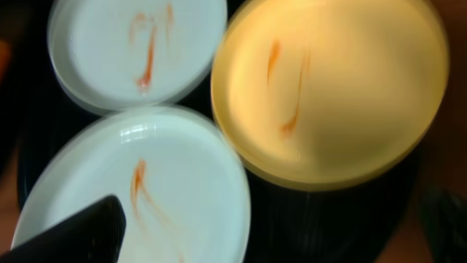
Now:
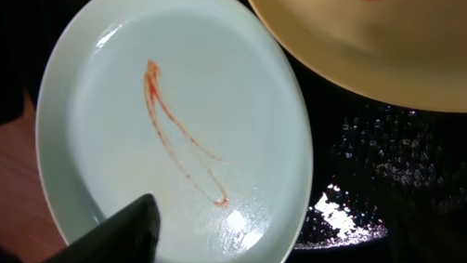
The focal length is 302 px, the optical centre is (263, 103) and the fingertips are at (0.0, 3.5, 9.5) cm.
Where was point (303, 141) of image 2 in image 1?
[243, 220]
